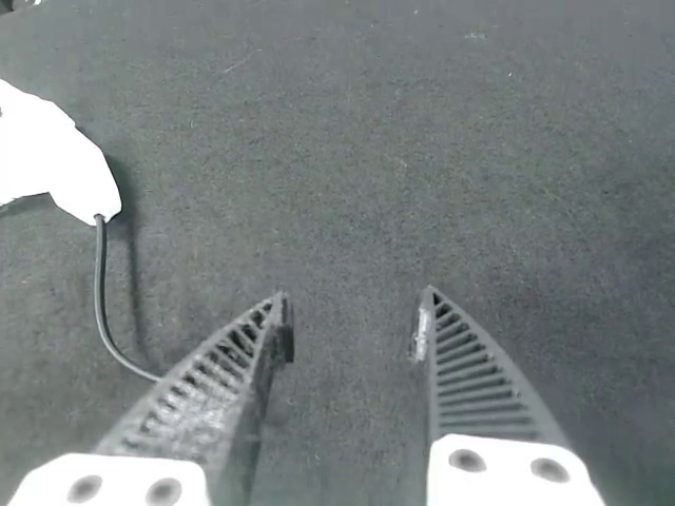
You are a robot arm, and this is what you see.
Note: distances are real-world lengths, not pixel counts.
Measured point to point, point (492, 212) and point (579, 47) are 4.4 inches apart.
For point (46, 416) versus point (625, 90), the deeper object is point (625, 90).
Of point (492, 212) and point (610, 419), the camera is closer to point (610, 419).
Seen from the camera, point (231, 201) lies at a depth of 9.5 inches.
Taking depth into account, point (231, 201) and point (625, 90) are 7.9 inches apart.
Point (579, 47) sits 9.9 inches from the camera.
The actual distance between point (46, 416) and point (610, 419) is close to 8.6 inches.
